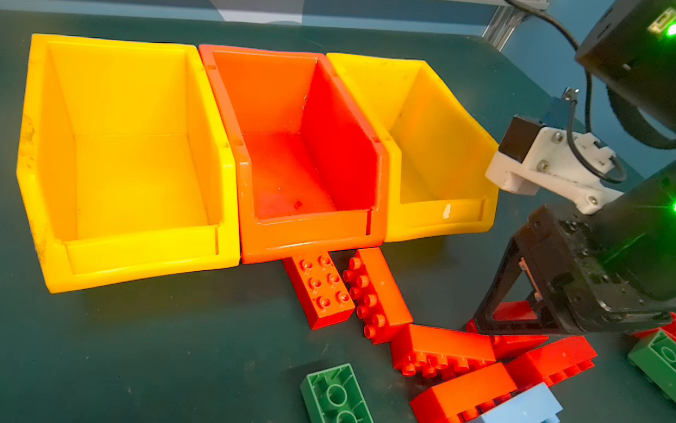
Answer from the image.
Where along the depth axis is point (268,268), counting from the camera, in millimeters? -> The camera is 283mm from point (268,268).
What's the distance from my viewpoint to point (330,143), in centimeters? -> It's about 34.3cm away.
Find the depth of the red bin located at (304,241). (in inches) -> 10.5in.
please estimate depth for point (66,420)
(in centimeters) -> Depth: 17.1cm.
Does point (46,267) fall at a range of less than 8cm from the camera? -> No.
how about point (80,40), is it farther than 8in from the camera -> Yes.
